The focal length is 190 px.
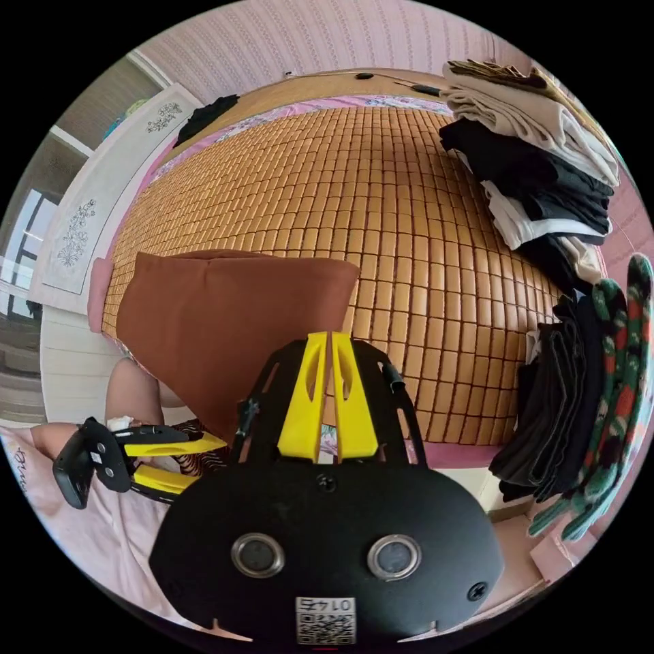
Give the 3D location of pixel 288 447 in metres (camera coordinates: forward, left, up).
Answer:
(0.059, 0.014, -0.039)

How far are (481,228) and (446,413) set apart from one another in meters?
0.271

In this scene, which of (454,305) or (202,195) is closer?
(454,305)

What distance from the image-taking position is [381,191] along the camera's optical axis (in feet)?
0.827

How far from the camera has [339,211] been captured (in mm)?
260

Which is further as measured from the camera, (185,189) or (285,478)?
(185,189)

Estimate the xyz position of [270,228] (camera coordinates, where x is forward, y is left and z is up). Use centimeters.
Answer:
(27.8, 9.8, 17.3)

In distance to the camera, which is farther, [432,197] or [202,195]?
[202,195]

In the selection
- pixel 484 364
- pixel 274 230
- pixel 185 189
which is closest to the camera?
pixel 484 364

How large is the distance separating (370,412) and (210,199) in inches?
21.83

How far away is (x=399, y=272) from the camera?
0.229 metres

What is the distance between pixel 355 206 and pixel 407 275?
0.137 m

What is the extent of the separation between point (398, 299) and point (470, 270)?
11.4cm

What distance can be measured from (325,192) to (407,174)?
0.483ft

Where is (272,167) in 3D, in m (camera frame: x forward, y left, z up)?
(0.312, 0.125, 0.361)

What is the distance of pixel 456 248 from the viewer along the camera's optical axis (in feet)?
0.704

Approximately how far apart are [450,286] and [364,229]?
0.464ft

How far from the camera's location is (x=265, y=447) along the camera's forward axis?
5.7cm

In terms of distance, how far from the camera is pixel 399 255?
23.1 cm

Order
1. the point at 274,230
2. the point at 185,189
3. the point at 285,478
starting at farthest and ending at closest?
the point at 185,189 → the point at 274,230 → the point at 285,478

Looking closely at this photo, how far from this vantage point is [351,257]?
0.245 metres

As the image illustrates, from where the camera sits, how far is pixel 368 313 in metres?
0.231

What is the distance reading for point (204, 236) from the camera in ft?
1.069
